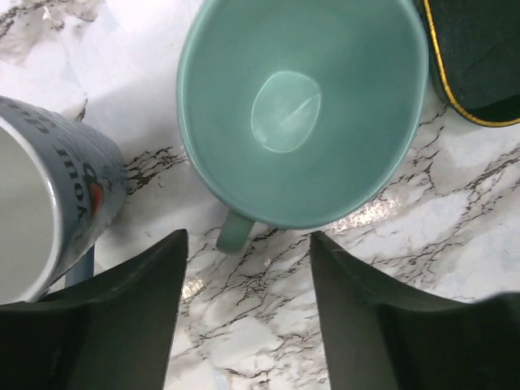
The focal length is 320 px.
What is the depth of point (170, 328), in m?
0.123
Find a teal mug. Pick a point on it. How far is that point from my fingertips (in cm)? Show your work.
Where the fingertips would meet: at (248, 239), depth ≈ 14.9 cm
Teal mug: at (301, 114), depth ≈ 16.9 cm
Forward = object depth − fingertip depth = 16.9 − 14.9 = 2.0 cm
Right of the fingertips ≈ 2.7 cm
Down from the fingertips ≈ -6.4 cm
Total distance = √(forward² + right² + down²) = √(2.0² + 2.7² + (-6.4)²) = 7.2 cm
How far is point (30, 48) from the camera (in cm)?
15.9
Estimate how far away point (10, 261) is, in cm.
10.4
